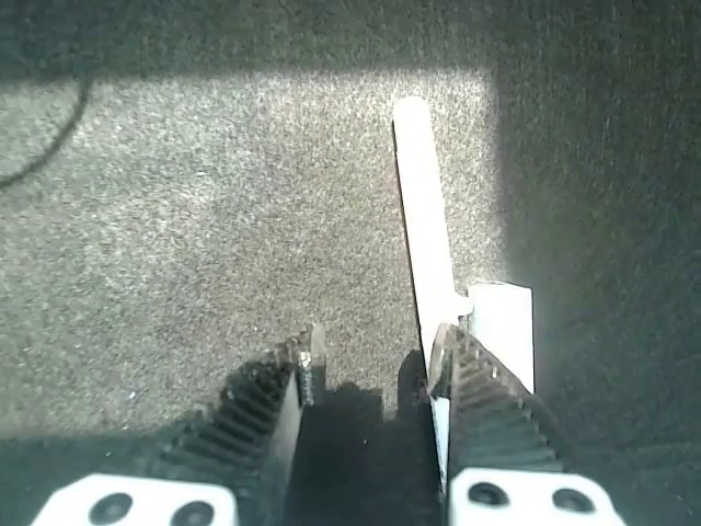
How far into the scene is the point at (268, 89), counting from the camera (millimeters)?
Close to 170 mm.
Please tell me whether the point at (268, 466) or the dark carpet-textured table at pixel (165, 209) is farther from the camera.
Looks like the dark carpet-textured table at pixel (165, 209).
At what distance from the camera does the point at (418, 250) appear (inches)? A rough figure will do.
Depth: 7 in.
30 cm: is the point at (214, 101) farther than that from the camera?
No.
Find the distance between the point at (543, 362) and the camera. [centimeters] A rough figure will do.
Maybe 17 cm.
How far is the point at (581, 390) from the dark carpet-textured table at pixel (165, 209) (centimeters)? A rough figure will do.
I'd say 16 cm.
